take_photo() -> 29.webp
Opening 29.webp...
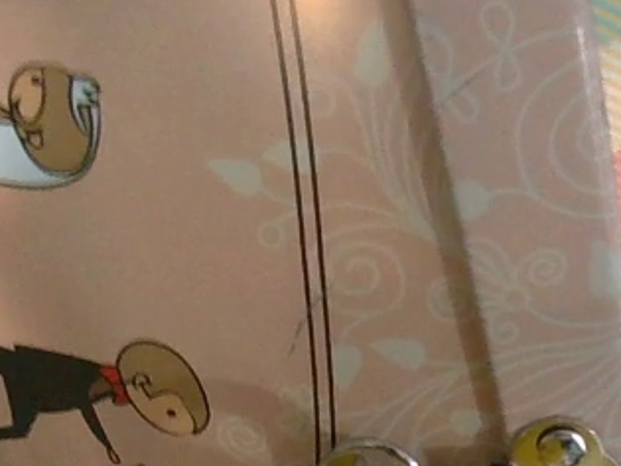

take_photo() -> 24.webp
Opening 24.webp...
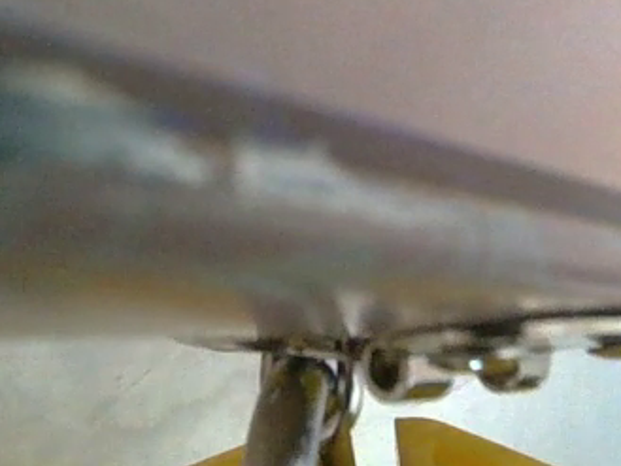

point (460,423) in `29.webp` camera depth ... 8.6 centimeters
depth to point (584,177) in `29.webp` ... 7.5 centimeters
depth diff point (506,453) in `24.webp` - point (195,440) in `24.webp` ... -4.9 centimeters
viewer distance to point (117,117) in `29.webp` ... 8.4 centimeters
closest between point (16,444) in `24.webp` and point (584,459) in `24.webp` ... Point (16,444) in `24.webp`
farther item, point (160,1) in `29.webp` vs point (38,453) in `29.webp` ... Point (38,453) in `29.webp`
